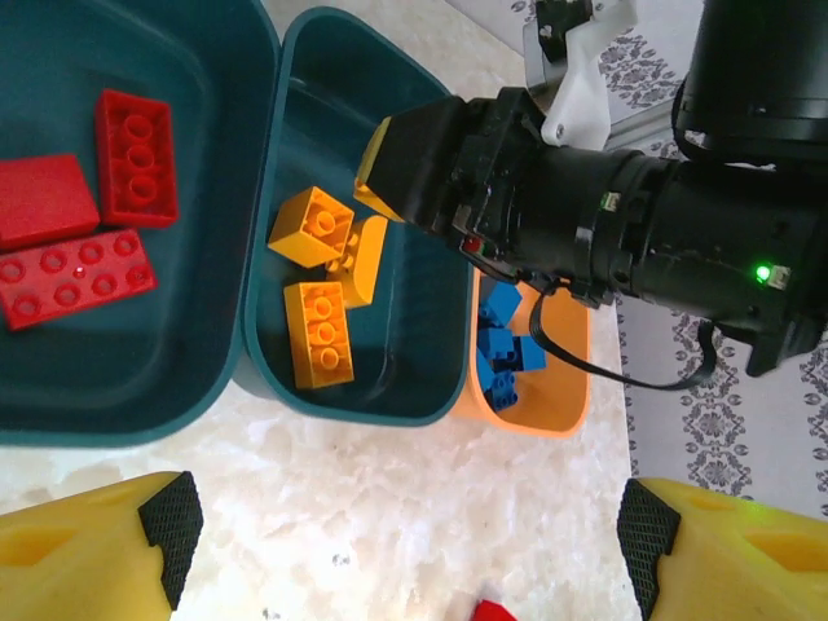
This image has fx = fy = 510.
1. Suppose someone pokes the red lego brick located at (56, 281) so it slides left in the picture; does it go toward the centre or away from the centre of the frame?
away from the centre
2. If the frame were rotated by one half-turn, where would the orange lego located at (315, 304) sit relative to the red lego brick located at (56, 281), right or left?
left
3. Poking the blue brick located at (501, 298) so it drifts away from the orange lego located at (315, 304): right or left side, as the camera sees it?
left
